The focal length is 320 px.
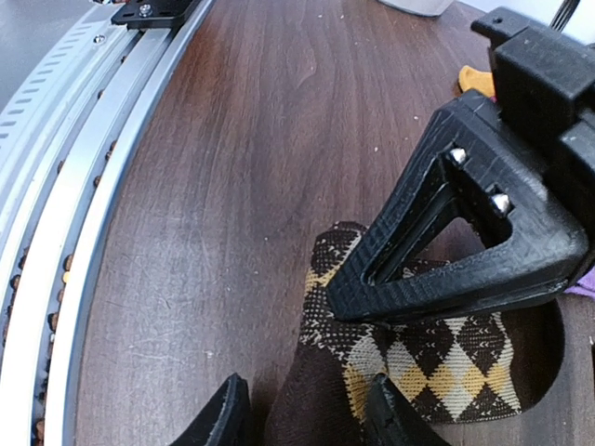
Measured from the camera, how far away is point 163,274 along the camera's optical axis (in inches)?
4.91

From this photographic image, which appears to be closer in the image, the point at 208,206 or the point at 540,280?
the point at 540,280

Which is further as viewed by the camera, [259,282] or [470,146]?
[259,282]

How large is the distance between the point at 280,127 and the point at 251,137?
0.018 metres

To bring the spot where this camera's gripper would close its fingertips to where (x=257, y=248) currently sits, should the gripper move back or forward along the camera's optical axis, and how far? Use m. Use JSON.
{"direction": "forward", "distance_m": 0.045}

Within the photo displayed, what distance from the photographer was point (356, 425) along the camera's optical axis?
0.283ft

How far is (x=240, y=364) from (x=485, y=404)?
0.110 m

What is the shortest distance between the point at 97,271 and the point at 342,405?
0.115 metres

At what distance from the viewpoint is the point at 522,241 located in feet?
0.215

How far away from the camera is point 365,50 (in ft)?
0.750

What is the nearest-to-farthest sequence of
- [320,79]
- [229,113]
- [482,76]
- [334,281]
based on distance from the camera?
[334,281] < [229,113] < [320,79] < [482,76]

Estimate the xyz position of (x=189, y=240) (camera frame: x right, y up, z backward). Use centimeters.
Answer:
(-5.0, -0.9, -13.4)

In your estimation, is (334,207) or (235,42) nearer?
(334,207)

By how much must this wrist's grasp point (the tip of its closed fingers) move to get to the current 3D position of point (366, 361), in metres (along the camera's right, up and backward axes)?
(0.019, 0.009, -0.002)

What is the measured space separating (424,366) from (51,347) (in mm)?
162

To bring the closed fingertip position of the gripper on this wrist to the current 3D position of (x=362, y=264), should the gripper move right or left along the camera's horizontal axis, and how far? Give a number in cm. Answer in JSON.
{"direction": "right", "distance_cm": 1.8}

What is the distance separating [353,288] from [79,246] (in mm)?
124

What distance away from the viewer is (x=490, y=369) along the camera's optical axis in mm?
116

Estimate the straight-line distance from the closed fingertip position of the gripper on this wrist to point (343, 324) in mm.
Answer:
25

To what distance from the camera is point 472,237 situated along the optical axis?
0.514ft

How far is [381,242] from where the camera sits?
9.8cm

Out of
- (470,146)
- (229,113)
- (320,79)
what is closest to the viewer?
(470,146)

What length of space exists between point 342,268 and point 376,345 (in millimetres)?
29

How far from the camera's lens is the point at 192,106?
0.566 feet

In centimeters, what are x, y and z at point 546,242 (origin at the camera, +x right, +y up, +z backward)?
(5.9, -0.5, -6.1)

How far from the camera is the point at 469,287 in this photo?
7.3cm

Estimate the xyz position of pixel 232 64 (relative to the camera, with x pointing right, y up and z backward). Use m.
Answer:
(-0.048, 0.108, -0.196)
